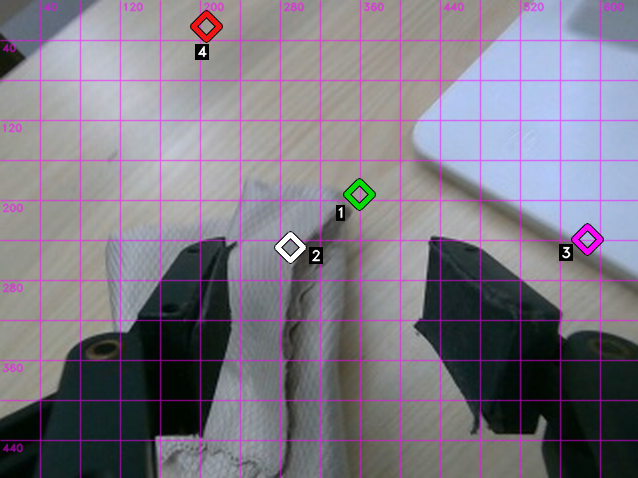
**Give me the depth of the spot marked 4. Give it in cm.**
31.6 cm.

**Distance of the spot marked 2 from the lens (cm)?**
16.3 cm.

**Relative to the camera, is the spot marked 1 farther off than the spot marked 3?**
Yes.

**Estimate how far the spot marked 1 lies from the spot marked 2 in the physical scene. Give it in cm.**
6.0 cm.

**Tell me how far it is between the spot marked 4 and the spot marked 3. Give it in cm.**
28.6 cm.

